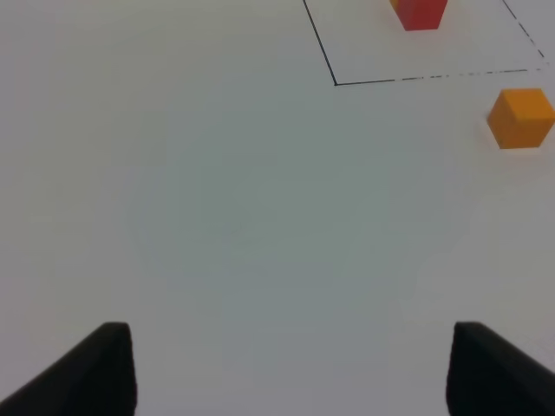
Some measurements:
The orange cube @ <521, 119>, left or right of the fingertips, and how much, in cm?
Best guess: 19.7 cm right.
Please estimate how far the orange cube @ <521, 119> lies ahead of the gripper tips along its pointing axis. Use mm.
332 mm in the pointing direction.
